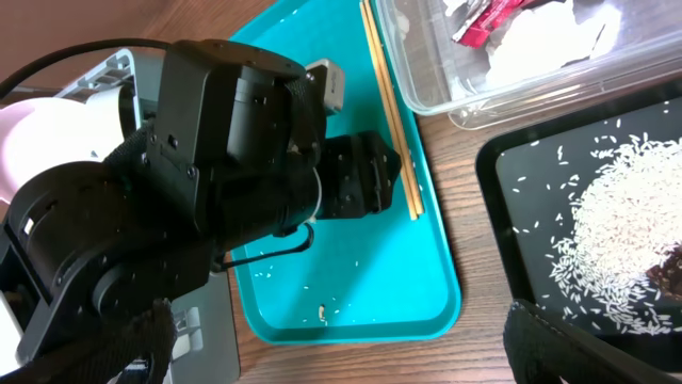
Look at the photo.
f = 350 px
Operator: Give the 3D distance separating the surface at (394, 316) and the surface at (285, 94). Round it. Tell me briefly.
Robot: Approximately 28 centimetres.
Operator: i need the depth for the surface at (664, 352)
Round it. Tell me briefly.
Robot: Roughly 26 centimetres.
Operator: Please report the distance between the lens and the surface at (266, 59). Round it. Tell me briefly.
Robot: Its depth is about 18 centimetres.
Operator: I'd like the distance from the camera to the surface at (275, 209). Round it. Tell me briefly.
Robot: Looks like 23 centimetres.
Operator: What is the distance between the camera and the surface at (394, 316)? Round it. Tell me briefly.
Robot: About 37 centimetres from the camera.
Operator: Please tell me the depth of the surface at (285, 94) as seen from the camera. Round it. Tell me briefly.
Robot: Maybe 18 centimetres.
